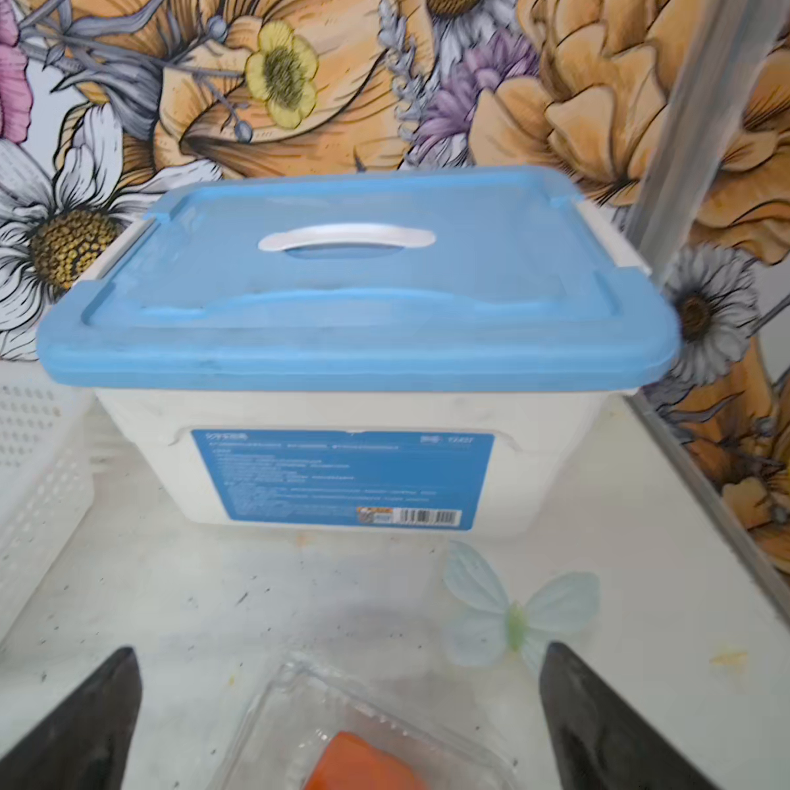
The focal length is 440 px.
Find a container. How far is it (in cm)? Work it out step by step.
Position in the image: (355, 352)
Edges: (40, 357), (676, 349)
Apparent span = sqrt((676 - 40)**2 + (357 - 349)**2) = 636 px
Real span ~ 31.7 cm
Depth = focal length * real span / apparent span = 440 * 31.7 / 636 = 21.9 cm
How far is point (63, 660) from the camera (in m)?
0.296
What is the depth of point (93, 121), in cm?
39.6
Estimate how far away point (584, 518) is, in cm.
35.9
